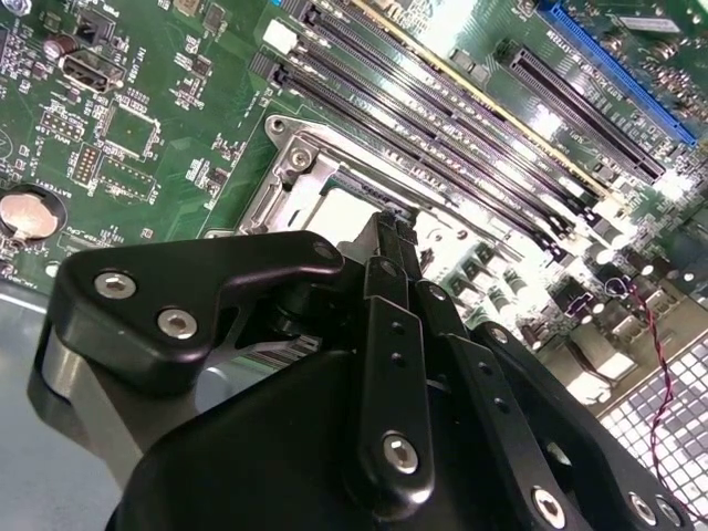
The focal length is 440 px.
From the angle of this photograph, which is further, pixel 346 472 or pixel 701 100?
pixel 701 100

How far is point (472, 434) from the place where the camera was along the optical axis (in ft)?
0.27

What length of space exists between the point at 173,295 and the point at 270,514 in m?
0.04

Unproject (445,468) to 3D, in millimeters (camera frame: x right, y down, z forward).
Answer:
(16, 35, 75)

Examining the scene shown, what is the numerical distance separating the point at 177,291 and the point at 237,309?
17 mm

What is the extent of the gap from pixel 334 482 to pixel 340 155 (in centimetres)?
12.8

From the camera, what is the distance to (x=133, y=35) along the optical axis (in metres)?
0.14

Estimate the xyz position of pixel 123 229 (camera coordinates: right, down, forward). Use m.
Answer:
(-0.095, -0.013, 0.181)

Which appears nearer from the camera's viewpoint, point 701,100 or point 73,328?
point 73,328

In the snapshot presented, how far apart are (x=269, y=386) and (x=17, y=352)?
5.93 inches

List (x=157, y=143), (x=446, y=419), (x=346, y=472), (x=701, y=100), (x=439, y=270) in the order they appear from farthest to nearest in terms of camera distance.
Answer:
(x=439, y=270), (x=157, y=143), (x=701, y=100), (x=446, y=419), (x=346, y=472)

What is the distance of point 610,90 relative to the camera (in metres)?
0.17

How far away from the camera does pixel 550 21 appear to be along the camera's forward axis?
154mm

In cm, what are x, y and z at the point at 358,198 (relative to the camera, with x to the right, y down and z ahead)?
(0.3, -2.6, 17.9)

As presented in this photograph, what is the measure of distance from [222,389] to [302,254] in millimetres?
134

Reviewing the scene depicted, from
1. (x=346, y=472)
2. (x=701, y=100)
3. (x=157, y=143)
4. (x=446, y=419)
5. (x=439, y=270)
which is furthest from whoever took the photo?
(x=439, y=270)

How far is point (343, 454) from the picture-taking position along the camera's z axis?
0.07 metres

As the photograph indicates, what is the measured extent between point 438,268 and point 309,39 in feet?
0.37

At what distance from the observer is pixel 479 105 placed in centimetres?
16.7

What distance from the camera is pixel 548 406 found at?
0.328ft

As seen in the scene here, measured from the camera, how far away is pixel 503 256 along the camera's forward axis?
0.21 m

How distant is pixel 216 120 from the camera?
16.2cm

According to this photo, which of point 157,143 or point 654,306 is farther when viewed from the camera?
point 654,306
